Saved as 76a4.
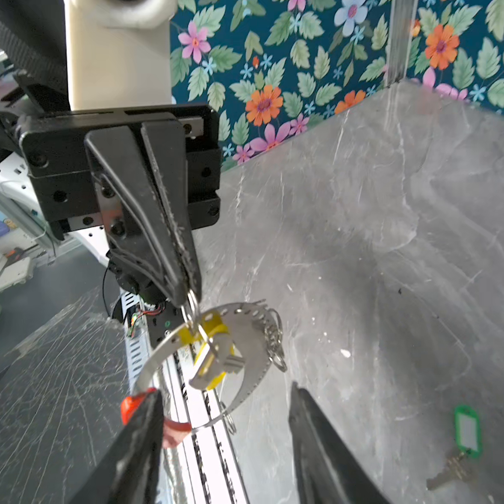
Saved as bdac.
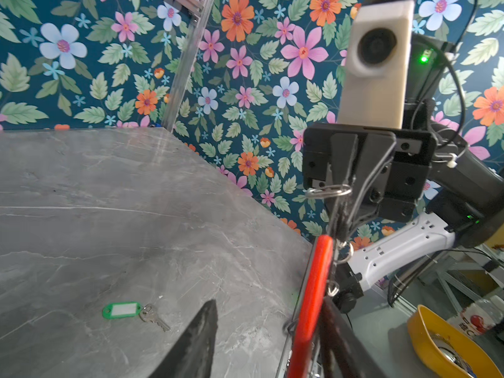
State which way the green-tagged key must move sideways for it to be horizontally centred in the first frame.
Left
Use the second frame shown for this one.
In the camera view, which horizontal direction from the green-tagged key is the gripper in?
Right
